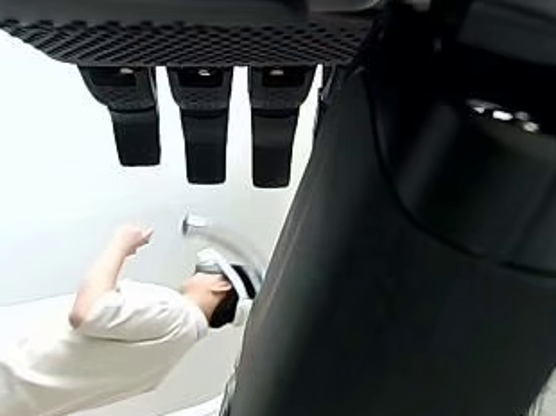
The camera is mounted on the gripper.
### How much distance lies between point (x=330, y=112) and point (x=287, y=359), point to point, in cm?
3.5

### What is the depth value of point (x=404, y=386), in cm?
7.4

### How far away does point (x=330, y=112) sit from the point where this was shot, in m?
0.076

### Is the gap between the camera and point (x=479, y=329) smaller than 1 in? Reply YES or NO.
NO

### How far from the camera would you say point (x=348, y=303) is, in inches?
2.7

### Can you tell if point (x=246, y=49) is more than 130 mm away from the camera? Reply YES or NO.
NO

